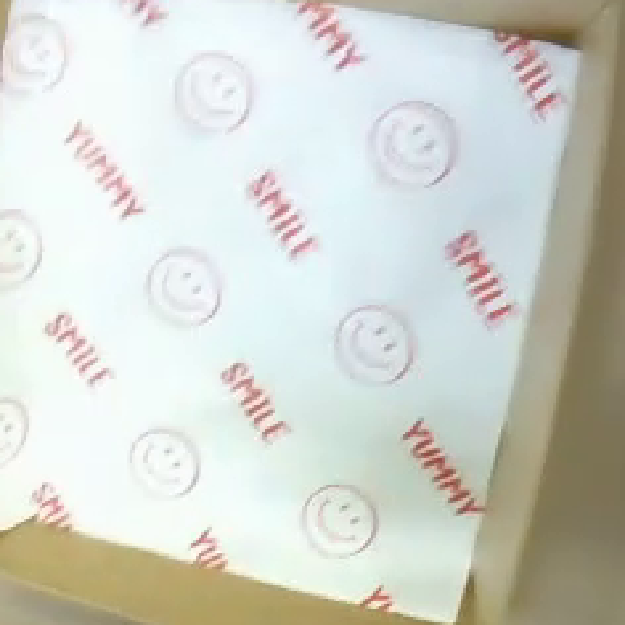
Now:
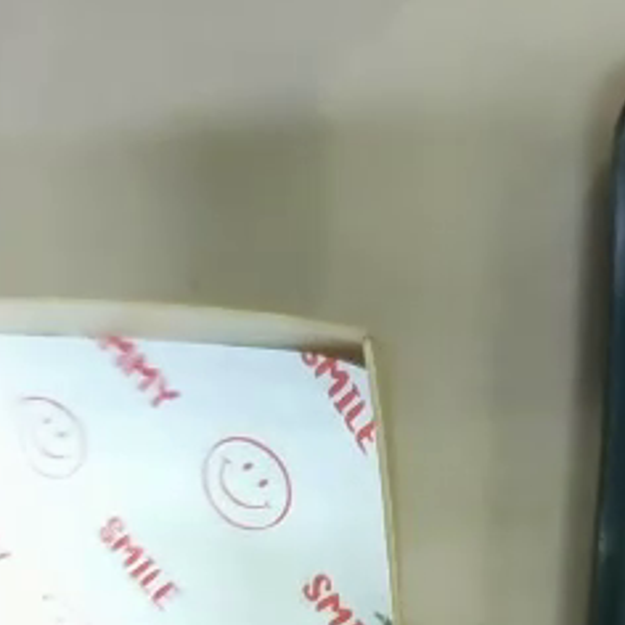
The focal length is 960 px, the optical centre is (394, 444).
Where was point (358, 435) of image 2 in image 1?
moved
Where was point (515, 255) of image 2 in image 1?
out of view
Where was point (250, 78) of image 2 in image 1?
out of view
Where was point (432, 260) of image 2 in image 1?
out of view
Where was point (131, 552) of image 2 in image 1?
moved
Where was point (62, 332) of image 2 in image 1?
moved
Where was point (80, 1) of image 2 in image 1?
out of view
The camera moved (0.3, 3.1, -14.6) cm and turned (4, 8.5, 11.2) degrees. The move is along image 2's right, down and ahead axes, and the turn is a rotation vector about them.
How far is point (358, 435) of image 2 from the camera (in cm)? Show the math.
Same point in image 1: it moved, so can't triangulate
Estimated depth ≈ 15.3 cm
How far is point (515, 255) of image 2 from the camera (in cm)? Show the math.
Same point in image 1: out of view, so can't triangulate
Estimated depth ≈ 32.9 cm
